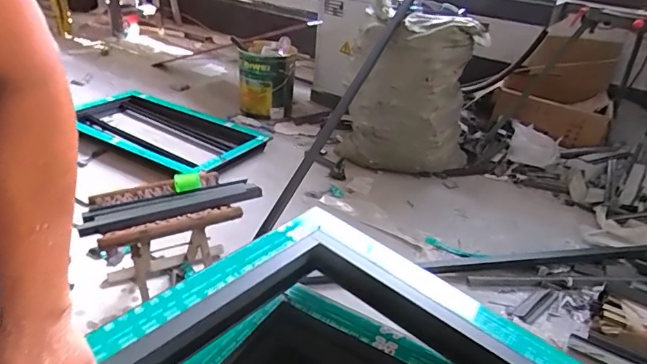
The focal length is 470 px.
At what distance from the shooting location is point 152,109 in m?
2.311

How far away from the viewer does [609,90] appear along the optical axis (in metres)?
2.453

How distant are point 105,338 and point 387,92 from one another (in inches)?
56.56

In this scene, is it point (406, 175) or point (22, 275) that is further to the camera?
point (406, 175)

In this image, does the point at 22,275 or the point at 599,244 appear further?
the point at 599,244

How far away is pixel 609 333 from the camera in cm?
120.9

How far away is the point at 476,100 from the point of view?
2.590 meters

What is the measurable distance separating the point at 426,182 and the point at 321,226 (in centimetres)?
127.7

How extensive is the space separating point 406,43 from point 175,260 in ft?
3.525

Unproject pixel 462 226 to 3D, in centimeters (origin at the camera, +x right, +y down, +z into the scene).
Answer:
(49.1, 15.6, 166.2)

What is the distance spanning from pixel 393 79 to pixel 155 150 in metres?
0.960

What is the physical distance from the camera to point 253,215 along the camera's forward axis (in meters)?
1.751

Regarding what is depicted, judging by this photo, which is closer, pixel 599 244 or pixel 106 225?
pixel 106 225

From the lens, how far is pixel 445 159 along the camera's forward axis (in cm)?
185.3

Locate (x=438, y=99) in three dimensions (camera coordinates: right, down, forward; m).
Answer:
(0.426, -0.306, 1.735)

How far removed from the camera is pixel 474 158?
2.090 m

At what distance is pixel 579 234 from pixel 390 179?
70.4 centimetres

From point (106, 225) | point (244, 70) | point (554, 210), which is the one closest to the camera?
point (106, 225)

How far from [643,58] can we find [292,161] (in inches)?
69.74

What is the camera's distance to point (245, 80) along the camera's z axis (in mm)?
2262

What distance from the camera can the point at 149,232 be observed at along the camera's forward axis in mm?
1048

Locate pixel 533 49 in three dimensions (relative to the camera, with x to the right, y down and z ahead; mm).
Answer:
(1082, -684, 2423)

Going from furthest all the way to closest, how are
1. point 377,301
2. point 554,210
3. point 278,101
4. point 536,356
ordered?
point 278,101, point 554,210, point 377,301, point 536,356
